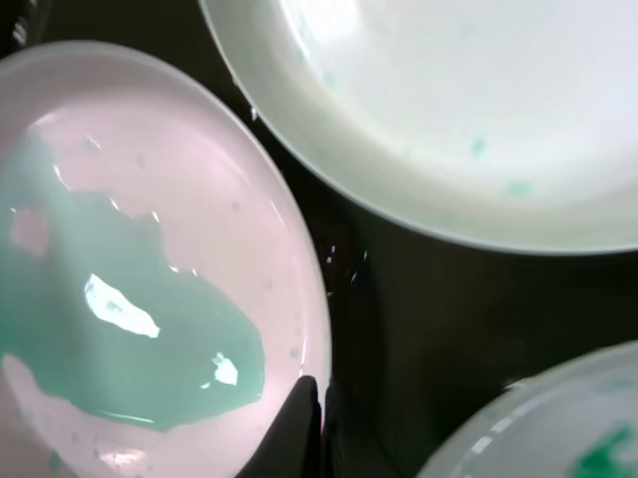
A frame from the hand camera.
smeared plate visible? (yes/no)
Yes
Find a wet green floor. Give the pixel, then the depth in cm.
Wet green floor not found
